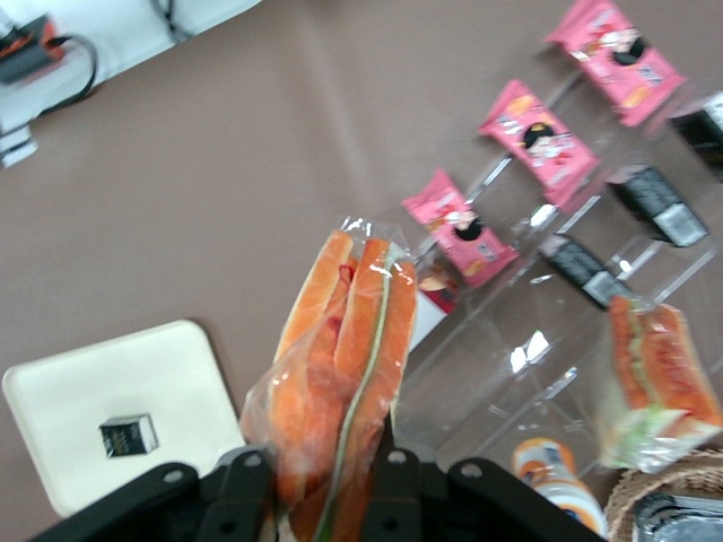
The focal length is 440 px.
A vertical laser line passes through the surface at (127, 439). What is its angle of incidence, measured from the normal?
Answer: Roughly 2°.
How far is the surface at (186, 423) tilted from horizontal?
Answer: Roughly 1°.
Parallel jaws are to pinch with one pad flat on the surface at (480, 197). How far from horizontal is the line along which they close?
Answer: Roughly 90°.
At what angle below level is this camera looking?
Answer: Roughly 74°.
